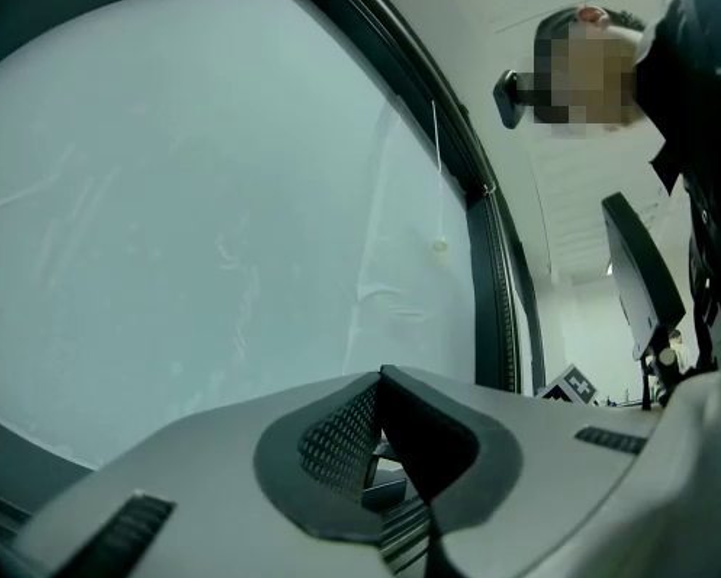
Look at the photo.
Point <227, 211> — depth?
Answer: 14.2 cm
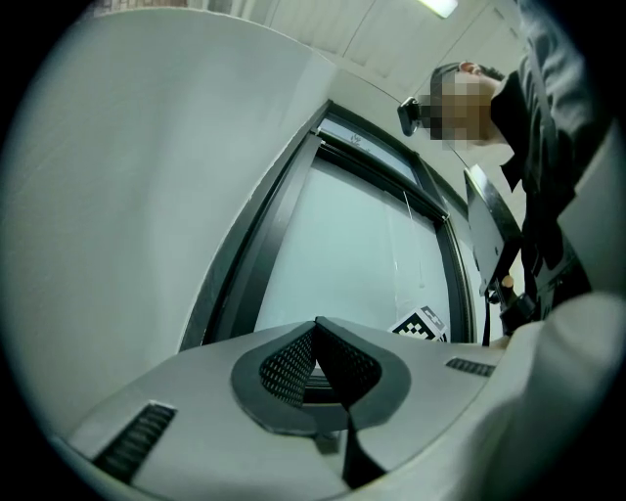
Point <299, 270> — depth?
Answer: 35.4 cm
